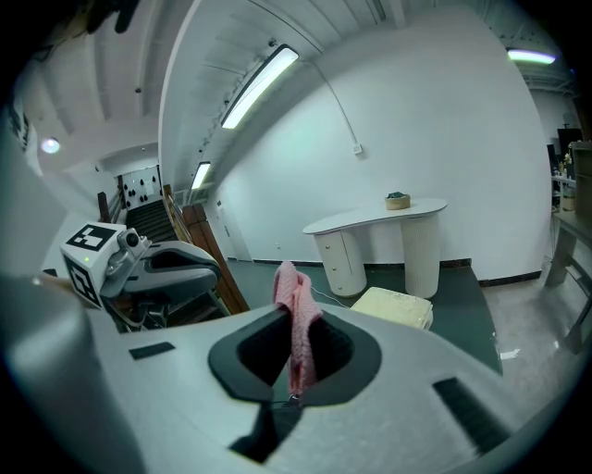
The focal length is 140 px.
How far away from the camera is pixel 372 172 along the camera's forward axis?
123.0cm

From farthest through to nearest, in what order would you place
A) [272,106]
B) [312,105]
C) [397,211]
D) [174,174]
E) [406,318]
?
[174,174]
[272,106]
[312,105]
[397,211]
[406,318]

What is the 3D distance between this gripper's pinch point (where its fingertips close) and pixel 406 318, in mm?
681

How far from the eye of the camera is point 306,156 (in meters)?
1.597

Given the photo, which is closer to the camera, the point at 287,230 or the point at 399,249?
the point at 399,249

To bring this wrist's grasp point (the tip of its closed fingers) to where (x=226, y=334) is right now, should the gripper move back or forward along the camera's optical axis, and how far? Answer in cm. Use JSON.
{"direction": "back", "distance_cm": 5.2}

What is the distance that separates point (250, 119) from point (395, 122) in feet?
7.063

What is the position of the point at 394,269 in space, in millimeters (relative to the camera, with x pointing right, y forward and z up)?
(1125, 1409, -442)

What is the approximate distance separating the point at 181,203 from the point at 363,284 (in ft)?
16.815

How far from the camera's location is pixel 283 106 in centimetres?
148.8

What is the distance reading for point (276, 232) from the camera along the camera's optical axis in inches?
97.00

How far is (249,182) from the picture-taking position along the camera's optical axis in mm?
2461

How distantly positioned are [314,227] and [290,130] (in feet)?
4.379

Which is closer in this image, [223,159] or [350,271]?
[350,271]

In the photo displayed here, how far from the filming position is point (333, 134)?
4.285ft

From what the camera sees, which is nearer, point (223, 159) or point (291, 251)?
point (291, 251)

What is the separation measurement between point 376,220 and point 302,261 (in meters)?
1.612

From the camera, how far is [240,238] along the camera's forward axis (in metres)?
3.456

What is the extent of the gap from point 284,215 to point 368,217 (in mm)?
1416

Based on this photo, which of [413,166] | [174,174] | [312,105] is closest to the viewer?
[413,166]

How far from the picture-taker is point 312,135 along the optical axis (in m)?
1.448

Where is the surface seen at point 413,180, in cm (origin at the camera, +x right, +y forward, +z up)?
(106.1, 101.7, 46.9)

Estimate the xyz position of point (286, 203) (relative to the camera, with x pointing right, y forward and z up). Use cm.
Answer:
(-18.2, 207.3, 43.9)

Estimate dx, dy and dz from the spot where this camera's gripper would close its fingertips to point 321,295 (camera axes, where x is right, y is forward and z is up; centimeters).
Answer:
(26.6, 136.1, -66.2)

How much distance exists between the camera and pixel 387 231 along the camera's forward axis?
1349mm

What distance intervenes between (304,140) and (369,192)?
3.256 ft

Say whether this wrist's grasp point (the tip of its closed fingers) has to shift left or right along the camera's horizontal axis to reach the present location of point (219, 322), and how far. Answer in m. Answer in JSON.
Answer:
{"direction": "left", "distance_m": 0.036}
